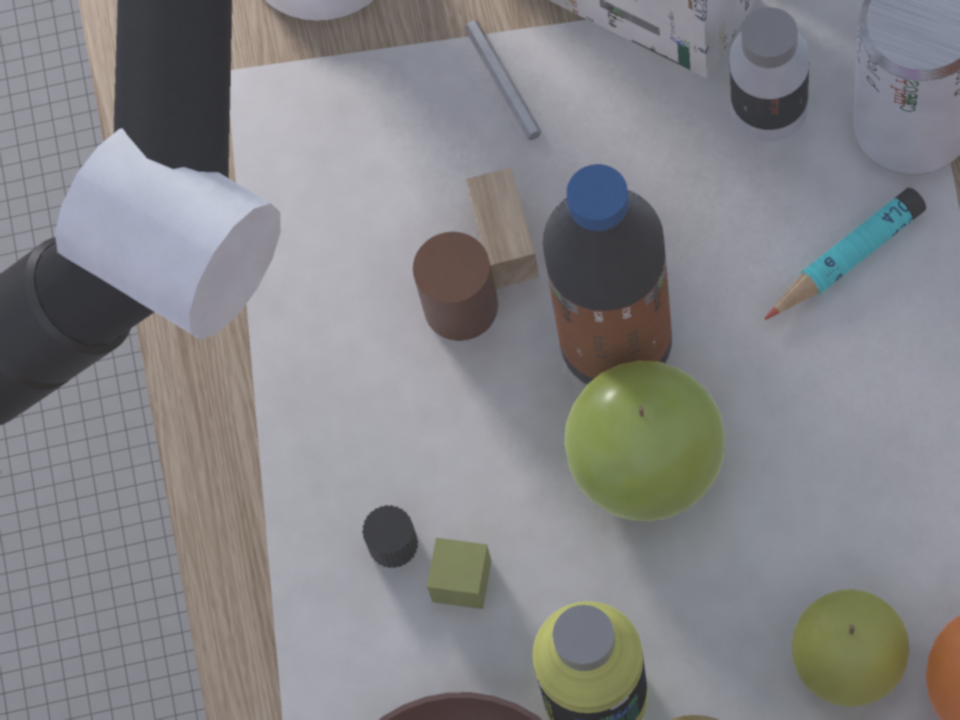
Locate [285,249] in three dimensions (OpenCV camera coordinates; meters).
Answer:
(-0.109, -0.062, 1.649)

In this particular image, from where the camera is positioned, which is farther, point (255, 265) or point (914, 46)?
point (914, 46)

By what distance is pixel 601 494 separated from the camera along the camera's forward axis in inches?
60.04

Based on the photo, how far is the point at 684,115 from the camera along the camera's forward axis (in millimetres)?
1657

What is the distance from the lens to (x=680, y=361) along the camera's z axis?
1.603 m

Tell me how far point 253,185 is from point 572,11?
0.683 feet

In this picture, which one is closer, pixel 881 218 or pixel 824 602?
pixel 824 602

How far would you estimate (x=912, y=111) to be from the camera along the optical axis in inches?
61.24

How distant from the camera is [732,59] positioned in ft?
5.235

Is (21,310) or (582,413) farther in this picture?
(582,413)

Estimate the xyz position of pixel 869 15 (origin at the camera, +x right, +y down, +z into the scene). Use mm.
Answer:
(203, -179, 1533)

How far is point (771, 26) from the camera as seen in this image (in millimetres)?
1573

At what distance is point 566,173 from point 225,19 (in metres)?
0.354

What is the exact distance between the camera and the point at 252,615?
157.3cm

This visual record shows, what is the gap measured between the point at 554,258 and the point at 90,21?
1.263ft

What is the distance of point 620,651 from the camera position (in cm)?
144.9

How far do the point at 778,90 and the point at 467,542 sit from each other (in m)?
0.297
